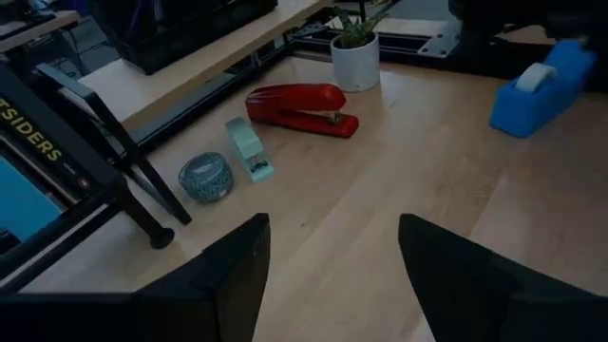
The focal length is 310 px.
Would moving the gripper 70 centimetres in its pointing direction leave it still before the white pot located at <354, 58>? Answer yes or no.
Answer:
no
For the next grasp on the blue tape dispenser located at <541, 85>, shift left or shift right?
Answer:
right
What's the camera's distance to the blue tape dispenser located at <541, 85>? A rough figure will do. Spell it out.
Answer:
thirty-three centimetres
